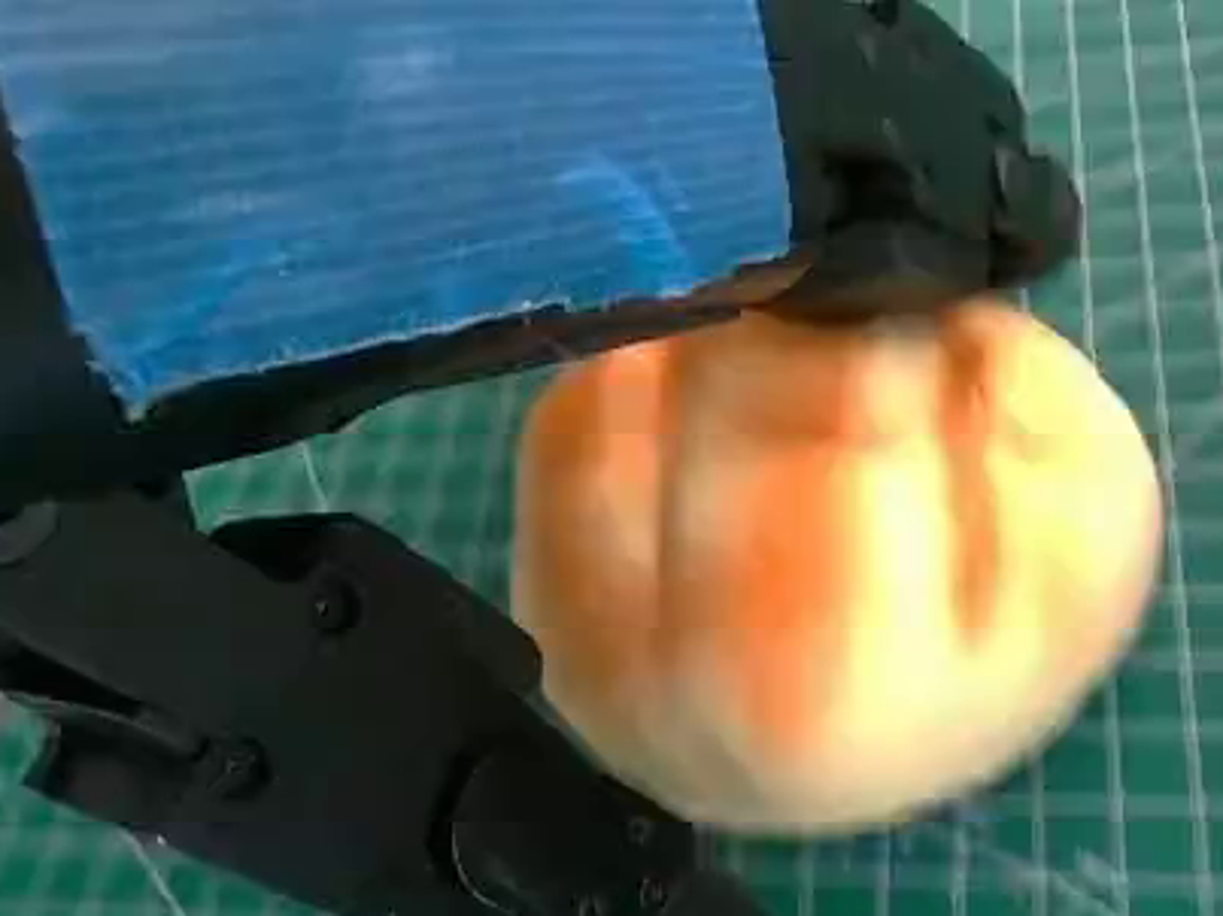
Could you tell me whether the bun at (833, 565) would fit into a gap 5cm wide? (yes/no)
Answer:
No
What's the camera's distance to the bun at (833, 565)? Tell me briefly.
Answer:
In this image, the depth of the bun at (833, 565) is roughly 12.4cm.
